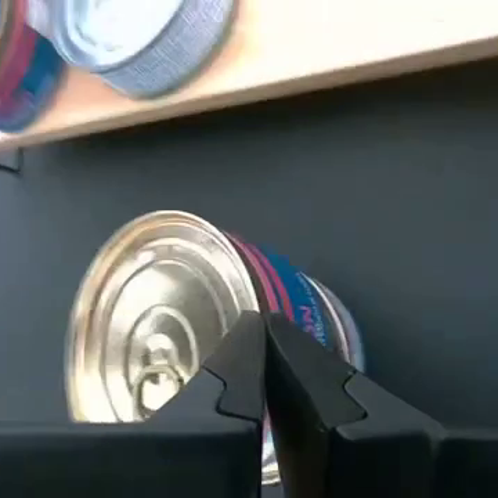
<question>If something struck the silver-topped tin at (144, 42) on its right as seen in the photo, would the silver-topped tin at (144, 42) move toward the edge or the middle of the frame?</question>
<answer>the edge</answer>
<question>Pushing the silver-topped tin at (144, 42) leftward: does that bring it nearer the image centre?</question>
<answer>no</answer>
